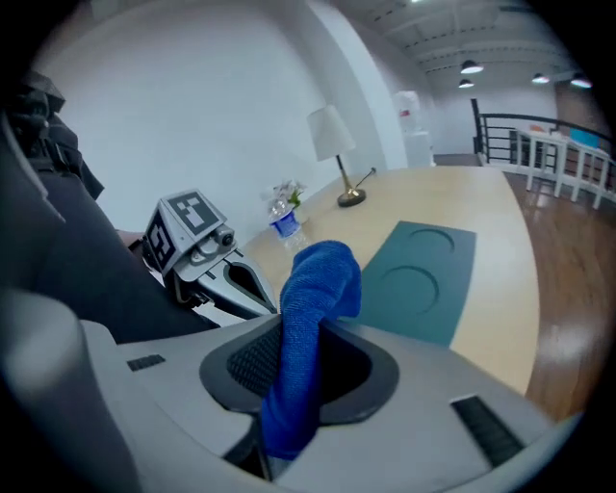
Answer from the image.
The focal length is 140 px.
Please tell me the depth of point 361,322 as seen from the camera. Measure in centimeters. Answer in JSON. Answer: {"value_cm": 15.9}
Please tell me the depth of point 271,193 as seen from the camera. Measure in centimeters. Answer in JSON. Answer: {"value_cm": 58.1}
Please tell me the depth of point 430,163 as seen from the camera. Measure in centimeters. Answer in JSON. Answer: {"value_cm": 118.4}
